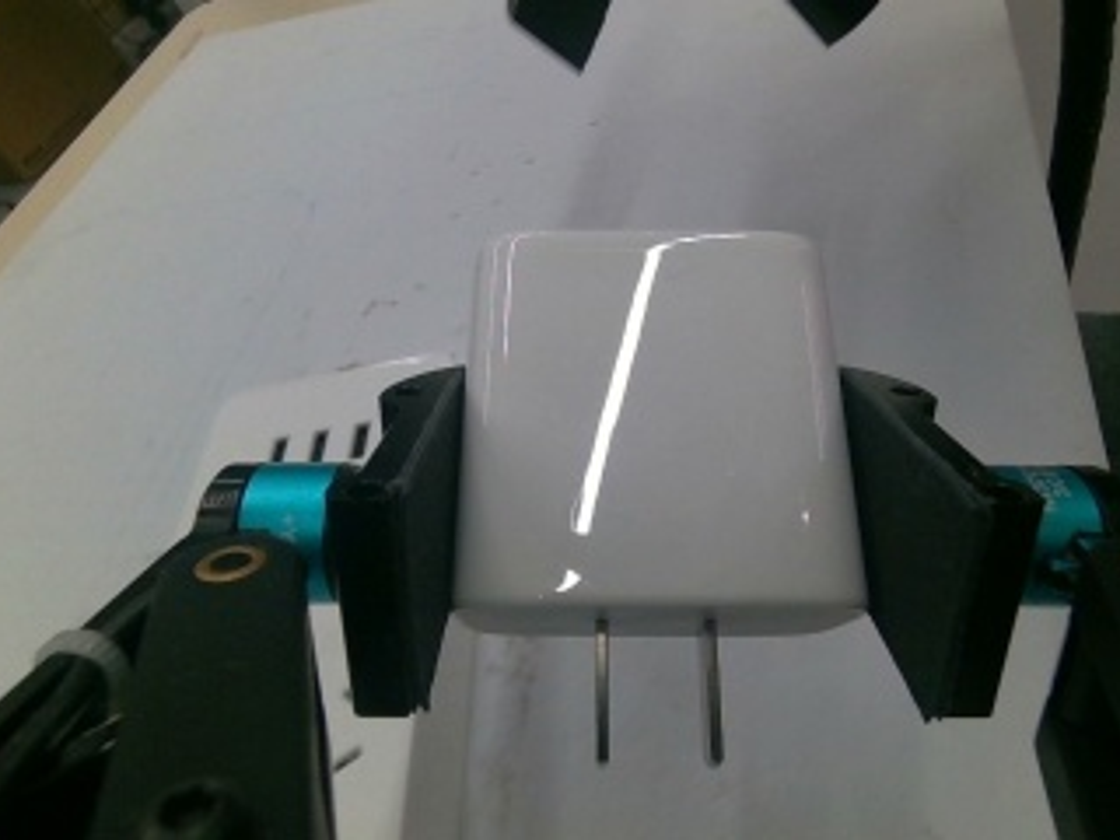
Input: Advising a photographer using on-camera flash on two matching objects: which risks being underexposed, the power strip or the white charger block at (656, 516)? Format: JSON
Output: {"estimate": "the power strip"}
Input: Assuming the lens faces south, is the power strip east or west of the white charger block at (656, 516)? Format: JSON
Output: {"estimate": "east"}
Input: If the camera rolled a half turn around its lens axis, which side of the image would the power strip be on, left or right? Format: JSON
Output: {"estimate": "right"}
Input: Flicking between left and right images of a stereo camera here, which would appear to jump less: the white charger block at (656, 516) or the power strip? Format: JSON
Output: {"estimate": "the power strip"}
